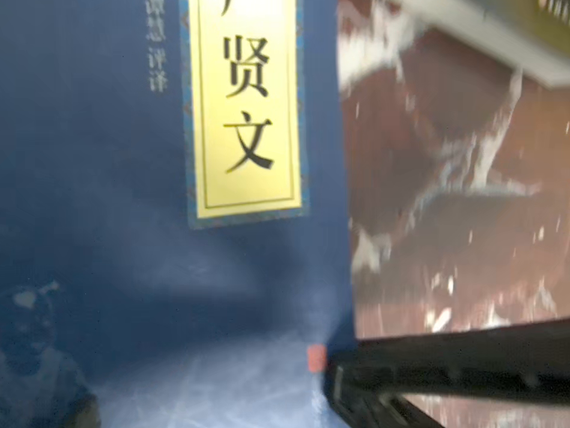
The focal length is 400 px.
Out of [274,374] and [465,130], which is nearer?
[274,374]

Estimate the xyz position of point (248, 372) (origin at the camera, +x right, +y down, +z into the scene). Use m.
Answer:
(-0.011, 0.040, 0.112)

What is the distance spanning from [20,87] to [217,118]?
0.04 metres

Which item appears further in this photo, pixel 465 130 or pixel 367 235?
pixel 465 130

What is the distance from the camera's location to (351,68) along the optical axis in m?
0.14

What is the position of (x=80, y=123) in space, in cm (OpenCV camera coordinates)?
(-4.5, -1.9, 8.2)

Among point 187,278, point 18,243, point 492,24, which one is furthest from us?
point 492,24

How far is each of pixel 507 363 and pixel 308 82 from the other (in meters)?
0.08

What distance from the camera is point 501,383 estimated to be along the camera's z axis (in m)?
0.10

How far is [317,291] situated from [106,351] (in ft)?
0.19

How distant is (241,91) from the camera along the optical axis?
10.1cm

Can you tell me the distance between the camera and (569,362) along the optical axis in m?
0.09

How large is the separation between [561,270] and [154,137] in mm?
233

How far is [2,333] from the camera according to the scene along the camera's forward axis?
81 millimetres

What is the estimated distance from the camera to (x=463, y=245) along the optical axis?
18.7 centimetres

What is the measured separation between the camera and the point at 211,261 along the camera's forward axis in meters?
0.10

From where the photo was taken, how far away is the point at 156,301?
9.7 centimetres

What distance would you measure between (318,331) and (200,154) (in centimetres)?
5.8

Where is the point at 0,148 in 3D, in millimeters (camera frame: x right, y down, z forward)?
(-59, -13, 75)

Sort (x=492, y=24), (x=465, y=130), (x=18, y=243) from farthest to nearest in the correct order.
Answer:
1. (x=465, y=130)
2. (x=492, y=24)
3. (x=18, y=243)

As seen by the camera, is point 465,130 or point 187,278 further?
point 465,130

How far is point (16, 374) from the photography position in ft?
0.27

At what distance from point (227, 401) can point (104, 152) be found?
0.226ft
